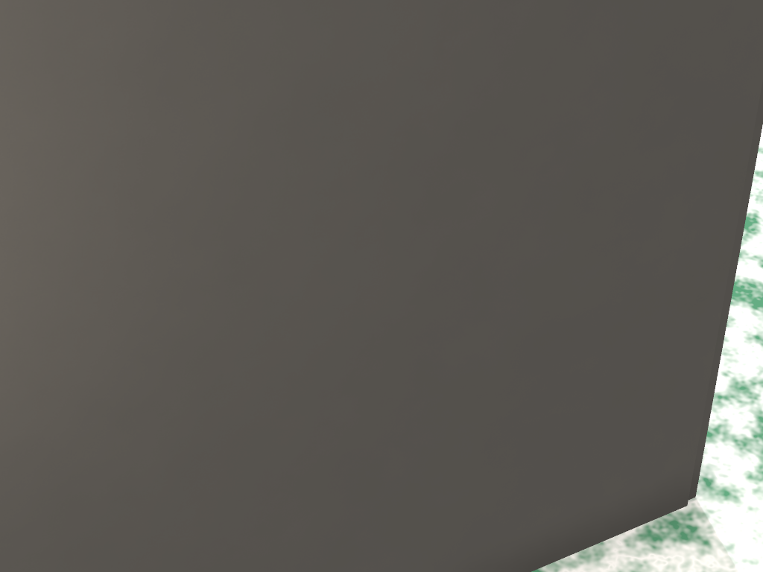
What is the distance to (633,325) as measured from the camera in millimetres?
1068

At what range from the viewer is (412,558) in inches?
42.76

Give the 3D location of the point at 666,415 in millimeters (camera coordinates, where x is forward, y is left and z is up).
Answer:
(1132, -162, -73)

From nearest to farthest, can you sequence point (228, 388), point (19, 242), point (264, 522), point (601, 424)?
1. point (19, 242)
2. point (228, 388)
3. point (264, 522)
4. point (601, 424)

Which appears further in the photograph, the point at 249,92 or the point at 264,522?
the point at 264,522

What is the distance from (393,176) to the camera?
910 mm

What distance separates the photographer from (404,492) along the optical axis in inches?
41.31

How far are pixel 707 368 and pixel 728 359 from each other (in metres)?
0.182

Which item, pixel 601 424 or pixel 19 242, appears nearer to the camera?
pixel 19 242

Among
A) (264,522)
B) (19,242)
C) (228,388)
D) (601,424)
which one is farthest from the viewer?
(601,424)

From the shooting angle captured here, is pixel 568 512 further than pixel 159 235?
Yes

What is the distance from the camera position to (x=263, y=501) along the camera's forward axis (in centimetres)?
99.5

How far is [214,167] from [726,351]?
553 mm

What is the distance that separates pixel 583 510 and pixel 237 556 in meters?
0.232

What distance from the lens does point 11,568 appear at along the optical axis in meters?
0.930

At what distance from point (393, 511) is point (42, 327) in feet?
0.887

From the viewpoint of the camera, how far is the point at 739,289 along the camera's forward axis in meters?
1.359

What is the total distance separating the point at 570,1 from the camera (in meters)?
0.903

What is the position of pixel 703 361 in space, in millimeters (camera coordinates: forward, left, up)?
(1120, -181, -43)

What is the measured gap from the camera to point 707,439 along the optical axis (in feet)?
4.078

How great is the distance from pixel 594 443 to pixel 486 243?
0.192m

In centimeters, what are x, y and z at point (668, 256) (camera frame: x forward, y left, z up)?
(104.8, -15.1, 1.5)

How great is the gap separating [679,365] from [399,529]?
184 mm
